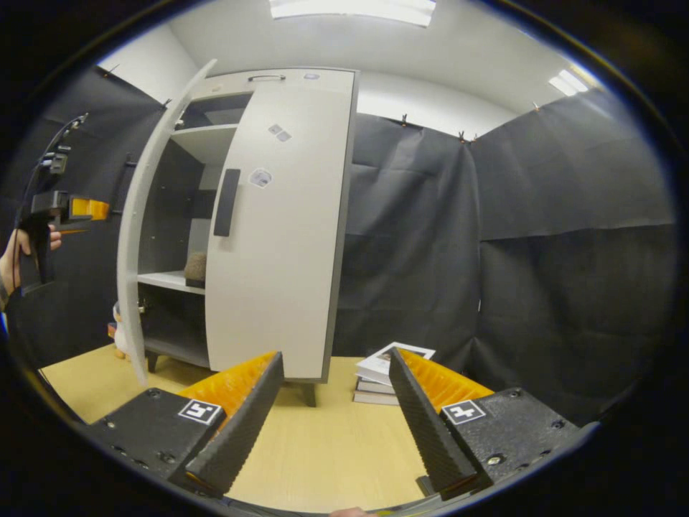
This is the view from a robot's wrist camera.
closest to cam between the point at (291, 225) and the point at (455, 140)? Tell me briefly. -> The closer one is the point at (291, 225).
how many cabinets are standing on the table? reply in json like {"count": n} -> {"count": 1}
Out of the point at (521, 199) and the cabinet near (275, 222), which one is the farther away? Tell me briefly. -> I'd go with the point at (521, 199).
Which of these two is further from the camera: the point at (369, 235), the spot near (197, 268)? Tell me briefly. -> Probably the point at (369, 235).
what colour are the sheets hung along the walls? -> they're black.
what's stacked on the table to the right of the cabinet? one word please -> books
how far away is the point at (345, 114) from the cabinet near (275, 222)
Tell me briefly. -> It's about 354 millimetres.
